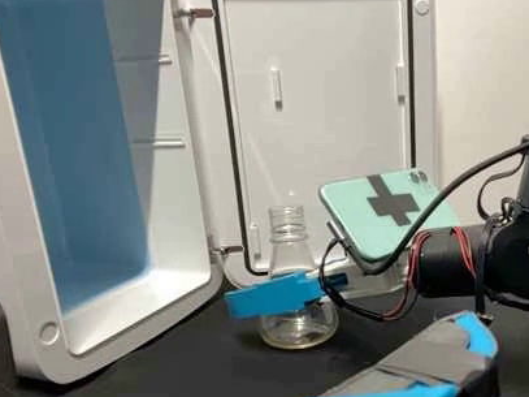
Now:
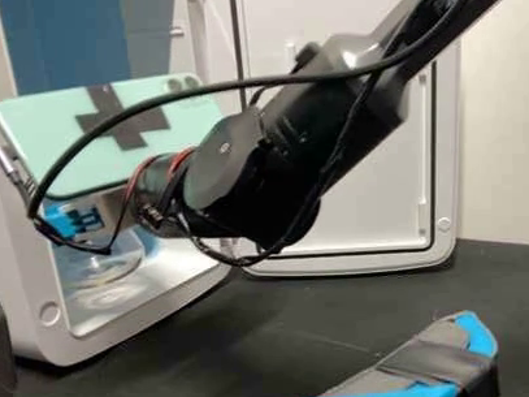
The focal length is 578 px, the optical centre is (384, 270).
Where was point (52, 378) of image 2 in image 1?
[52, 396]
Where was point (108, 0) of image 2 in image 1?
[97, 31]
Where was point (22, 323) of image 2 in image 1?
[23, 342]
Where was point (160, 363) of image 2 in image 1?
[156, 378]
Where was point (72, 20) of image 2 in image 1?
[62, 50]
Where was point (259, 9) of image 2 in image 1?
[243, 37]
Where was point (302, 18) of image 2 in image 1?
[285, 45]
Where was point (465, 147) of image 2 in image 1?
[445, 163]
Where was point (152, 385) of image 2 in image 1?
out of view
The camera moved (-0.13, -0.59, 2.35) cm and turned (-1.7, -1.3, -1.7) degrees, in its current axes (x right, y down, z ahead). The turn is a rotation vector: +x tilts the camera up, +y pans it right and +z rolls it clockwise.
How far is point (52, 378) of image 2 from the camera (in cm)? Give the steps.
Match in image 1: (52, 396)
Lens distortion: too large to triangulate
Estimated depth ≈ 47.9 cm
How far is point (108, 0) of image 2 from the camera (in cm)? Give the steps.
Match in image 1: (97, 31)
Lens distortion: too large to triangulate
Estimated depth ≈ 60.6 cm
